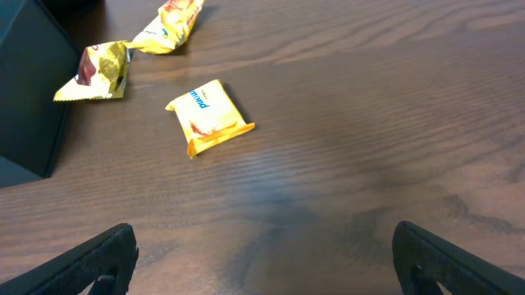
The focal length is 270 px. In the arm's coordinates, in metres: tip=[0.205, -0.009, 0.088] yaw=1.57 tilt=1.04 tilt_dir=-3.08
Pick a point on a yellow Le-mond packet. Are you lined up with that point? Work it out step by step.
Yellow Le-mond packet: pixel (210, 118)
Where the gripper would land if lowered vertically: (275, 284)
Offset right in the picture ≈ -0.052 m
Offset up in the picture ≈ 0.125 m
Picture right, in the arm's axes = (cos(yaw), sin(yaw)) = (cos(1.57), sin(1.57)) = (0.001, 1.000)
Picture up, in the arm's axes = (-sin(yaw), cos(yaw)) = (-1.000, 0.001)
Move = offset right · picture right + offset up · picture up = -0.052 · (0.001, 1.000) + 0.125 · (-1.000, 0.001) = (-0.125, -0.052) m
New position = tip + move = (0.205, -0.009) + (-0.125, -0.052) = (0.080, -0.061) m
Distance to move = √((-0.125)² + (-0.052)²) = 0.135 m
Lined up (within 0.02 m)? 0.135 ≥ 0.02, so no
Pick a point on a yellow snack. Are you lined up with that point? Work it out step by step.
Yellow snack: pixel (97, 83)
Where the gripper would land if lowered vertically: (275, 284)
Offset right in the picture ≈ -0.170 m
Offset up in the picture ≈ 0.172 m
Picture right, in the arm's axes = (cos(yaw), sin(yaw)) = (cos(1.57), sin(1.57)) = (0.001, 1.000)
Picture up, in the arm's axes = (-sin(yaw), cos(yaw)) = (-1.000, 0.001)
Move = offset right · picture right + offset up · picture up = -0.170 · (0.001, 1.000) + 0.172 · (-1.000, 0.001) = (-0.172, -0.170) m
New position = tip + move = (0.205, -0.009) + (-0.172, -0.170) = (0.033, -0.179) m
Distance to move = √((-0.172)² + (-0.170)²) = 0.242 m
Lined up (within 0.02 m)? 0.242 ≥ 0.02, so no
